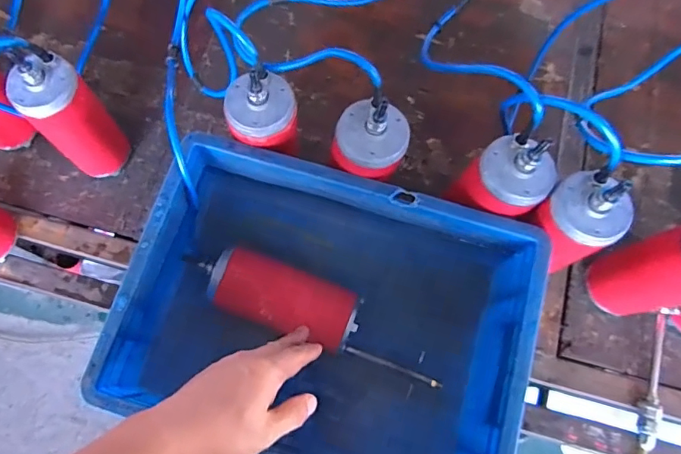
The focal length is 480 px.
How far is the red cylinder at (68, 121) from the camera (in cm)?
58.9
